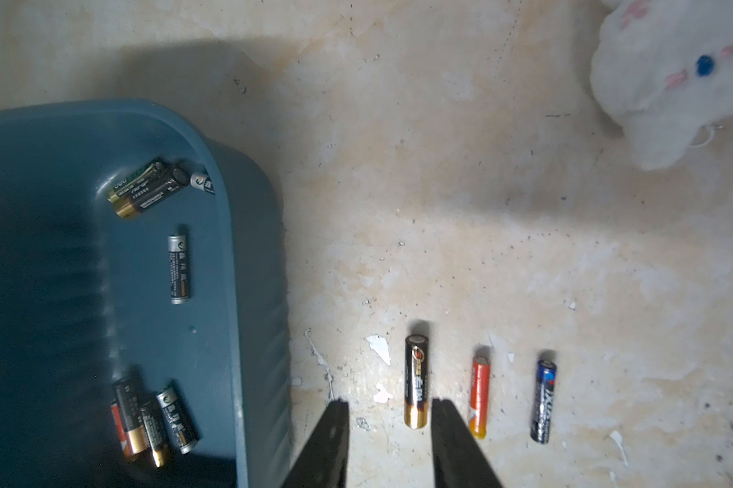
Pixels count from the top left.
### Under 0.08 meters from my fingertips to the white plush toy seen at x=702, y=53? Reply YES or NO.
NO

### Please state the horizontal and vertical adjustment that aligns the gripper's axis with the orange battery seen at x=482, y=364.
5.5 centimeters right; 4.8 centimeters down

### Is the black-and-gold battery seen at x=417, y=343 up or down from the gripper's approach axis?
Down

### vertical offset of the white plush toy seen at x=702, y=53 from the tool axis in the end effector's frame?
9.6 centimeters up

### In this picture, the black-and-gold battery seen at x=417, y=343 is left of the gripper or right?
Right

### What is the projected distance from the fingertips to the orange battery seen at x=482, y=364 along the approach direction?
6.7 centimeters

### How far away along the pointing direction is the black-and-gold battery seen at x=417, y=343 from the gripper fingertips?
7.3 centimeters

